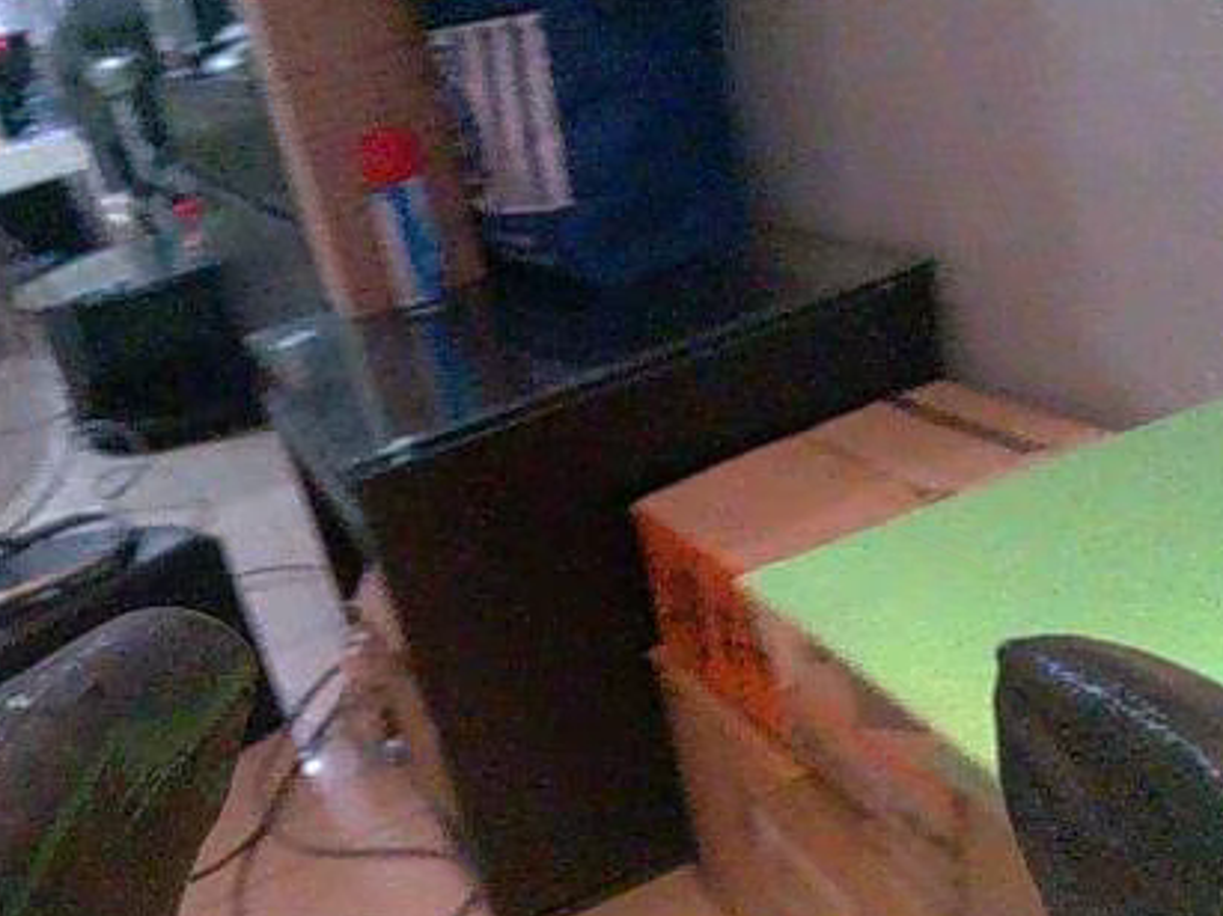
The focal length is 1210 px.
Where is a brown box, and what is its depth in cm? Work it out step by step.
Location: (343, 66)
Opposite edges: (278, 135), (434, 87)
Apparent size = sqrt((434 - 278)^2 + (135 - 87)^2) = 163 px
Real size: about 15.6 cm
Depth = focal length * real size / apparent size = 1210 * 15.6 / 163 = 115.8 cm
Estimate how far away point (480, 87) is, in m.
1.11
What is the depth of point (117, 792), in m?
0.08
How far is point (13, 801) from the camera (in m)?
0.07
